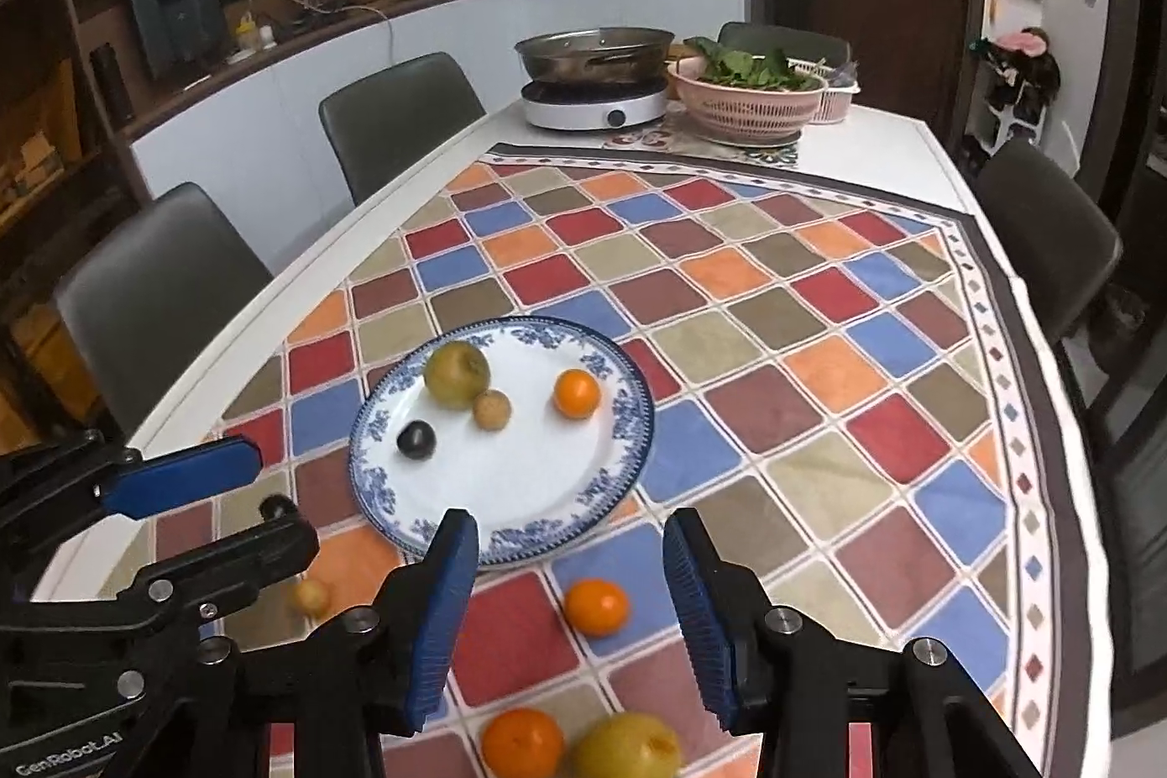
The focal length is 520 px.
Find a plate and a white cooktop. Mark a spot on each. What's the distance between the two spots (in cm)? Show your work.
Plate: pixel (614, 467), depth ≈ 32.3 cm
White cooktop: pixel (594, 107), depth ≈ 70.3 cm
Offset in the image plane ≈ 46.8 cm
Depth offset = 70.3 - 32.3 = 38.0 cm
Distance = √(offset in the image plane² + depth offset²) = √(46.8² + 38.0²) = 60.3 cm
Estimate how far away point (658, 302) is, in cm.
45.0
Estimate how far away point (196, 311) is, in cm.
74.2
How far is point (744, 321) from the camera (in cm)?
42.2
